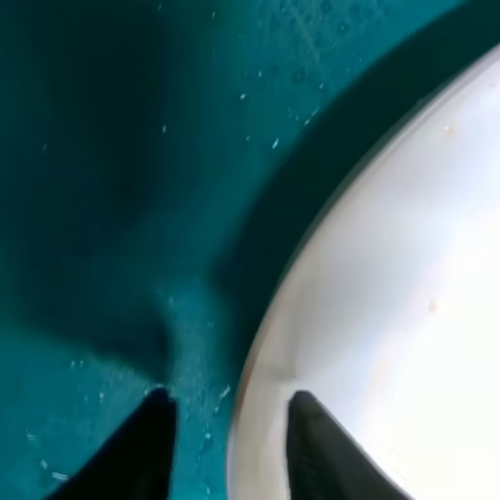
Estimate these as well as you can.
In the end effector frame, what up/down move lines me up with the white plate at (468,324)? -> 1.3 centimeters up
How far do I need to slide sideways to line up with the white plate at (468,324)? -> 5.4 centimeters to the right
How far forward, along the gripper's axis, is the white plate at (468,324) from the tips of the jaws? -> 1.3 centimeters
